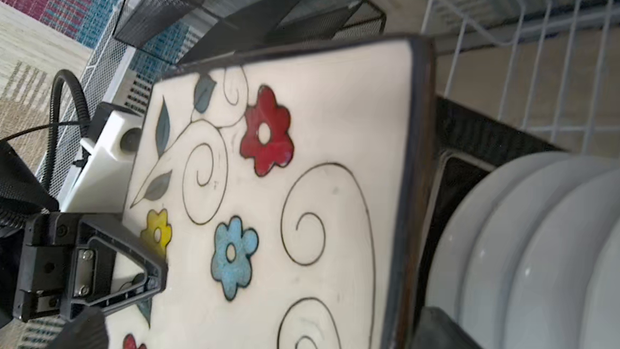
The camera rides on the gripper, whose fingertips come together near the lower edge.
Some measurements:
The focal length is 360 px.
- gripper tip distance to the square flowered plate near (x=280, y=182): 7.4 cm
